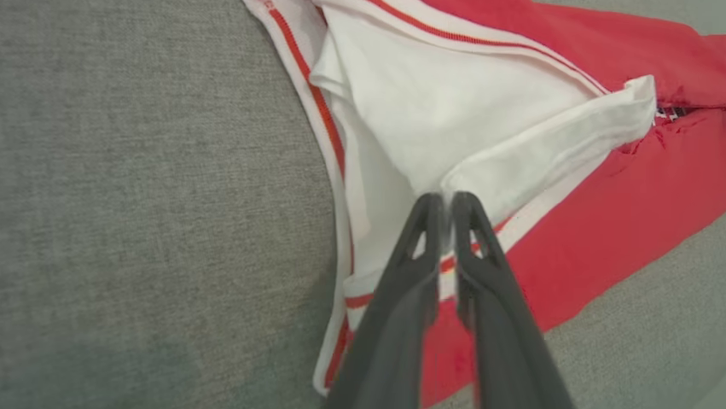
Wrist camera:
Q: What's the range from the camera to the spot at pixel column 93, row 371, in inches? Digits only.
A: 4.8
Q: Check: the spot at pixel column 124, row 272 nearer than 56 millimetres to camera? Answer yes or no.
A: No.
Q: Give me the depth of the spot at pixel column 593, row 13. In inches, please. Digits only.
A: 9.4
